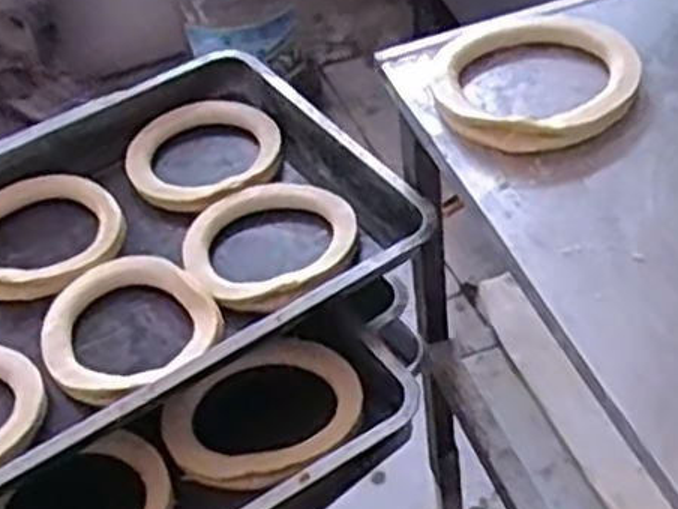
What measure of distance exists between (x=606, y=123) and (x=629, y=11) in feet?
0.586

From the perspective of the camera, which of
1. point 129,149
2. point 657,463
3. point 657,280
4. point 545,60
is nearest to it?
point 657,463

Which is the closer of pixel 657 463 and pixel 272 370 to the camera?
pixel 657 463

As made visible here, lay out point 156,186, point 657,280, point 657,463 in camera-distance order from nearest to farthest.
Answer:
point 657,463, point 657,280, point 156,186

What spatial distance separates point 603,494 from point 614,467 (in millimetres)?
28

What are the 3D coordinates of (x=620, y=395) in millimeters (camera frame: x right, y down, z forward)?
(166, 83, 564)

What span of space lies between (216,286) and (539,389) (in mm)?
361

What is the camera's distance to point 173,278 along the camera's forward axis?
0.910 meters

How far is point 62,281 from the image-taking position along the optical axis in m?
0.925

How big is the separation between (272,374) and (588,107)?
36.5 centimetres

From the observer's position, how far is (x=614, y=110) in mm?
758

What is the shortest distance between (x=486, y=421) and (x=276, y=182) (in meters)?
0.333

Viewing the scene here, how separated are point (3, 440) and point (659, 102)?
607 millimetres

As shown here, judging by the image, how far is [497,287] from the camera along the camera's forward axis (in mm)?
1134

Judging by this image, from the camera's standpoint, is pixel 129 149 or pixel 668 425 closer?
pixel 668 425

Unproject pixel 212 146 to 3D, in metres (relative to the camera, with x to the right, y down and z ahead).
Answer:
(-0.145, -0.124, 1.096)

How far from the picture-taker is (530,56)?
0.838 meters

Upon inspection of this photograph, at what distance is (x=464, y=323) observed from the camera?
1.888 metres

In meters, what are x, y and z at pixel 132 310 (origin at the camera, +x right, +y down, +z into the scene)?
(-0.193, 0.052, 0.894)

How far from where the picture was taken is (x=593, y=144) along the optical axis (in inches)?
29.05

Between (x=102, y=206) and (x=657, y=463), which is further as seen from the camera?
(x=102, y=206)

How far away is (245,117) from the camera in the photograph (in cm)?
110.3

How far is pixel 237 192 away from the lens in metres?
0.988
